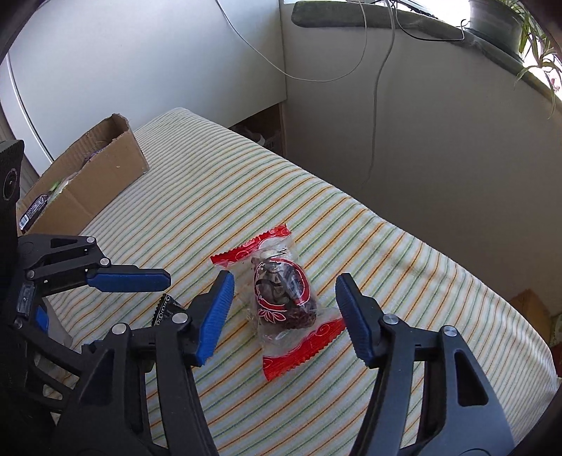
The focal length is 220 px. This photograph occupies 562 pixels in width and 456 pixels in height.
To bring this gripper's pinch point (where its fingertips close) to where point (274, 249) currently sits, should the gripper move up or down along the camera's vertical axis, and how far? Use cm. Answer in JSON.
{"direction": "up", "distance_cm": 1.9}

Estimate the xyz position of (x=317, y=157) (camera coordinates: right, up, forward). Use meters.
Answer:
(0.110, 0.201, 0.652)

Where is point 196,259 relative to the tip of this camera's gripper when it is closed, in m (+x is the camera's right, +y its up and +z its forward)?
(-0.066, 0.007, 0.025)

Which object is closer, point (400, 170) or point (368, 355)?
point (368, 355)

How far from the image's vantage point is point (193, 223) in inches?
6.84

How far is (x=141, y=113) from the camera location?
1.067 feet

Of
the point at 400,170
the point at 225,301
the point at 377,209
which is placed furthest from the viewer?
the point at 377,209

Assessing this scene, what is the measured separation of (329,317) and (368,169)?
502 millimetres

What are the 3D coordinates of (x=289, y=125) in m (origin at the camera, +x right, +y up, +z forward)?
(0.025, 0.312, 0.653)

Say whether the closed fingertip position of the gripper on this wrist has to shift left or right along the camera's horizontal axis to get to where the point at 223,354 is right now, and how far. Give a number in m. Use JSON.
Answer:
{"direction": "left", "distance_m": 0.037}

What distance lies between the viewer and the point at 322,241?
154 mm

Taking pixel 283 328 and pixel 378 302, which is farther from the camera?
pixel 378 302

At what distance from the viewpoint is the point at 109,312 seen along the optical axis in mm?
127

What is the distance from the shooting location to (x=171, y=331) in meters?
0.065

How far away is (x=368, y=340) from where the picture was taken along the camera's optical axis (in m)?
0.067

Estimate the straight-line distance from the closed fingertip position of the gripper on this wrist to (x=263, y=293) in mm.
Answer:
24

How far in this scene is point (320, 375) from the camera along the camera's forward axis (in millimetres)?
102

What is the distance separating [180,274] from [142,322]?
51 millimetres

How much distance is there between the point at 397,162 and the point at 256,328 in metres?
0.478

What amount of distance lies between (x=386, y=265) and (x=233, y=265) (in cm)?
10.4

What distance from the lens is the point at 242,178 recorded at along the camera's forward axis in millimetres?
198

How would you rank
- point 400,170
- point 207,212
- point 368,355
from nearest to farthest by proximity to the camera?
point 368,355 < point 207,212 < point 400,170

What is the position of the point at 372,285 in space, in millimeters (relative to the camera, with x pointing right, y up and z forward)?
(61, -43, 131)

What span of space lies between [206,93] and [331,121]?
32.4 centimetres

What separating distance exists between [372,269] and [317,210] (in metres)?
0.064

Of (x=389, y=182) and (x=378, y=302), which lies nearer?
(x=378, y=302)

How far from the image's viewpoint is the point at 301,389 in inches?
3.85
